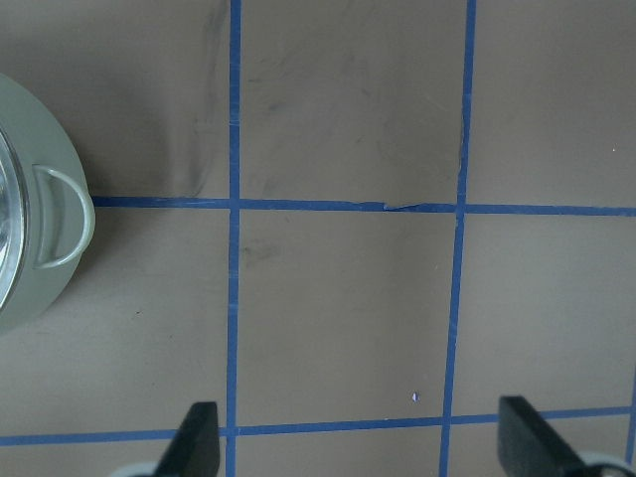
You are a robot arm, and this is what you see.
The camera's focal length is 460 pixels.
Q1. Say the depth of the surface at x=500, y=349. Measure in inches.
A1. Approx. 20.2 in

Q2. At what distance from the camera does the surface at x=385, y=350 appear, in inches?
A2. Approx. 19.4 in

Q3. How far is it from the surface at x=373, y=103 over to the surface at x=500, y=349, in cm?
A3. Approx. 30.4 cm

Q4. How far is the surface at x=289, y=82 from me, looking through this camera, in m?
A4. Approx. 0.448 m

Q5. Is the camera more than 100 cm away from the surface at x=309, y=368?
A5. Nope

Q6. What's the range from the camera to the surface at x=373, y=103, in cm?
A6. Approx. 46.2 cm

